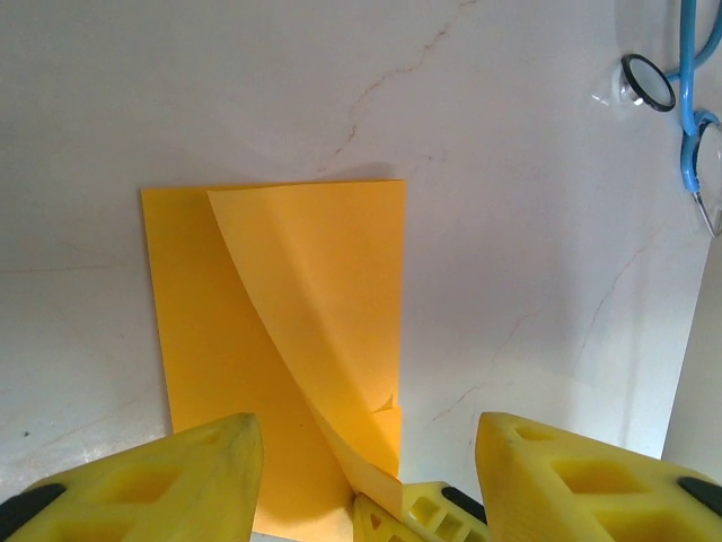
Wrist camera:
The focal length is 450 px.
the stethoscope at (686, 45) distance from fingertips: 39 cm
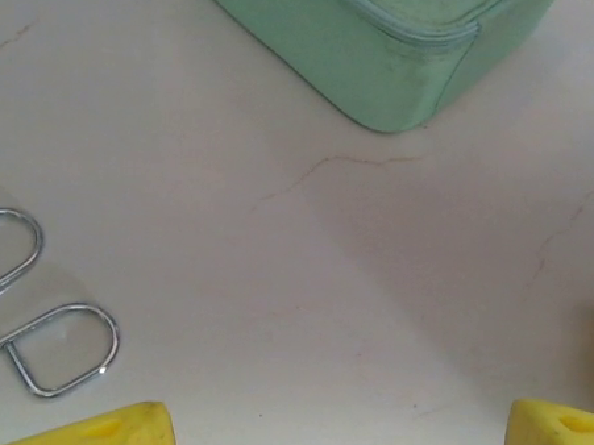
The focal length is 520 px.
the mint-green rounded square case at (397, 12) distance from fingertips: 25 cm
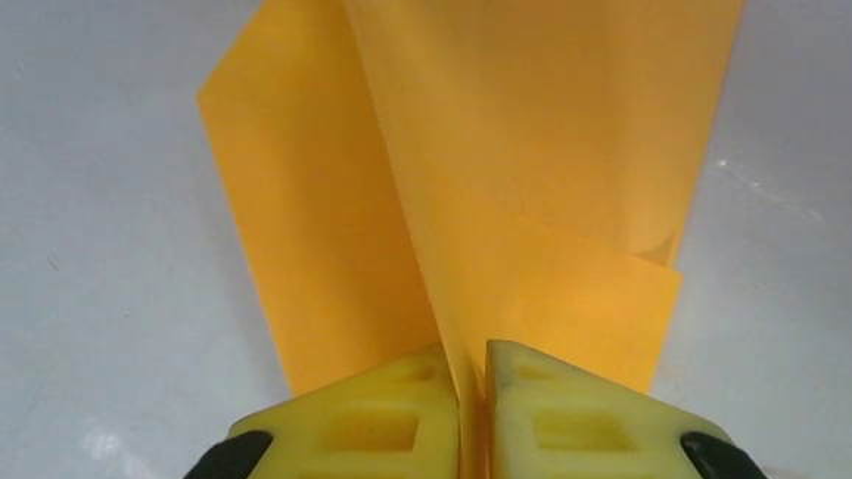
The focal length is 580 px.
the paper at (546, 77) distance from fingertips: 6 cm
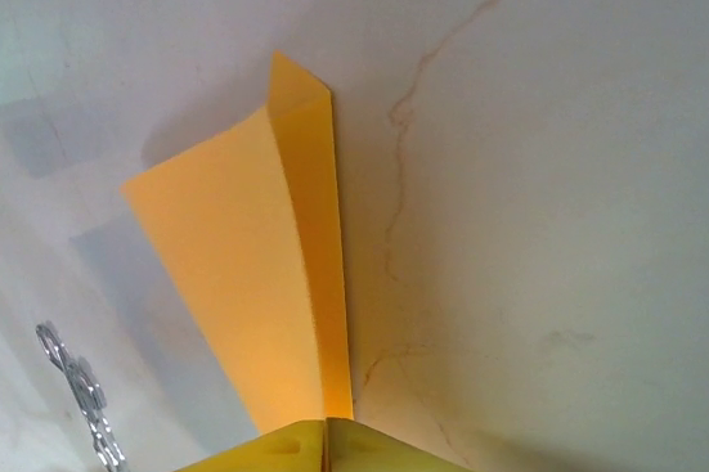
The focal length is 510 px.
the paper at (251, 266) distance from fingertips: 5 cm
